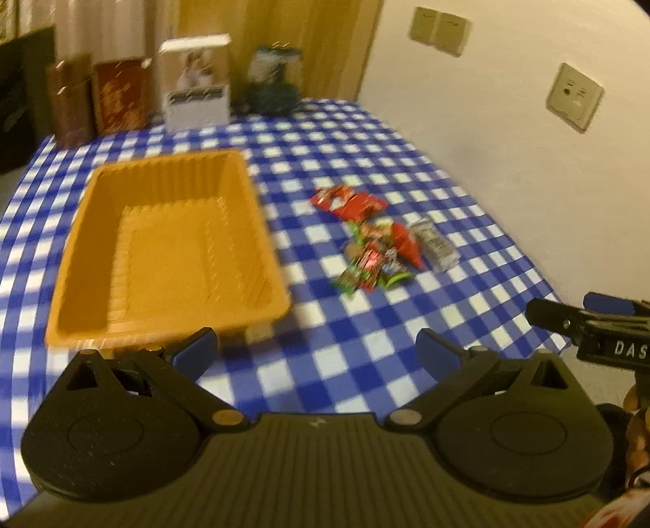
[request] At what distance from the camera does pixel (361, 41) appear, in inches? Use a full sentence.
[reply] Relative to the camera, pixel (361, 41) sits at a depth of 26.4 inches.
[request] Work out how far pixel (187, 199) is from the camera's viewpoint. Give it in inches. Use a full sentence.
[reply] The distance between the lens and pixel (187, 199) is 15.8 inches.
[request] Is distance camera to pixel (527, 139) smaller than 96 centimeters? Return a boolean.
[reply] True
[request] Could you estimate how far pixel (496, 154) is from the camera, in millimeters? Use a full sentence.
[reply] From the lens, pixel (496, 154) is about 475 millimeters away.
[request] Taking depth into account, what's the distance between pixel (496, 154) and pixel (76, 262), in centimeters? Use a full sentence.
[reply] Taking depth into account, pixel (496, 154) and pixel (76, 262) are 65.8 centimeters apart.
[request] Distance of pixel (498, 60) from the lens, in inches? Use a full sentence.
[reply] The depth of pixel (498, 60) is 15.7 inches.
